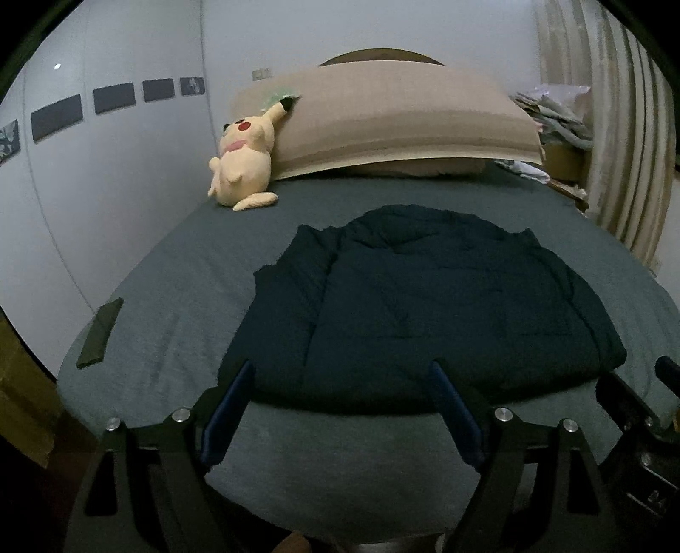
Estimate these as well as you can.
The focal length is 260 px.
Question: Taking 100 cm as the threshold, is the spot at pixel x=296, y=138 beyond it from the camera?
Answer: no

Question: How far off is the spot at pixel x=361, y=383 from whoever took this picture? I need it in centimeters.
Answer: About 19.3 cm from the camera.

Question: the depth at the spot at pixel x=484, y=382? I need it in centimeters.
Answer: Approximately 17.8 cm.

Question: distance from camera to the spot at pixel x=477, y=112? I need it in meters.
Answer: Depth: 0.567 m.

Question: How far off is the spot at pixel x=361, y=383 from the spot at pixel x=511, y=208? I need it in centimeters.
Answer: Close to 66.6 cm.

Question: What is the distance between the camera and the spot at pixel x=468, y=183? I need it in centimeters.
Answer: I'd say 70.8 cm.

